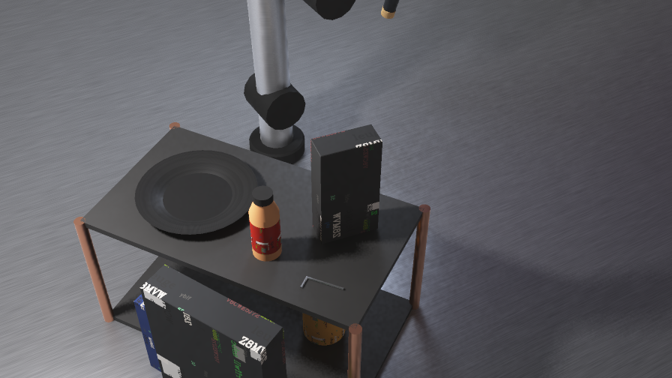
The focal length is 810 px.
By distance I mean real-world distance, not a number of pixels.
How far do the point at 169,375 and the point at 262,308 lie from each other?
0.770 feet

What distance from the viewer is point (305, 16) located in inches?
86.26

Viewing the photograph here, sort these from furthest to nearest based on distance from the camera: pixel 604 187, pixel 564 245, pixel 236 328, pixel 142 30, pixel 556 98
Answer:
pixel 142 30
pixel 556 98
pixel 604 187
pixel 564 245
pixel 236 328

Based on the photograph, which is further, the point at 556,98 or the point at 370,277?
the point at 556,98

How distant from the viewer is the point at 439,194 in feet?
5.55

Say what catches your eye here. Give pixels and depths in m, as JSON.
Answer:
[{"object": "bottle", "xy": [265, 225], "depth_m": 1.172}, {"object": "box", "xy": [346, 183], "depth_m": 1.181}, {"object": "plate", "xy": [196, 192], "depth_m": 1.328}]

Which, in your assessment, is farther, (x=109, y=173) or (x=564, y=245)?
(x=109, y=173)

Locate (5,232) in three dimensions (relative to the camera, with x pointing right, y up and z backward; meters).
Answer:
(-0.654, -0.085, -1.611)

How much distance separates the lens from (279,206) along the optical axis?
131.0 cm

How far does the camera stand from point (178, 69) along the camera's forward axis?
2.01 m

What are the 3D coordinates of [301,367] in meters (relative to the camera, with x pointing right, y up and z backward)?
(-0.058, -0.300, -1.371)

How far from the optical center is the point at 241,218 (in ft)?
4.23

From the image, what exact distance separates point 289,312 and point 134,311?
27.8 cm

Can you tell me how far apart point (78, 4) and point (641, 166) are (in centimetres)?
151.8

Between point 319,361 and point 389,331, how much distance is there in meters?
0.14

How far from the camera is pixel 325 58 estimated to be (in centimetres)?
204.8

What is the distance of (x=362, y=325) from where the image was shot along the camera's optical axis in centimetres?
143.4

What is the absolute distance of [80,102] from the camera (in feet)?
6.28
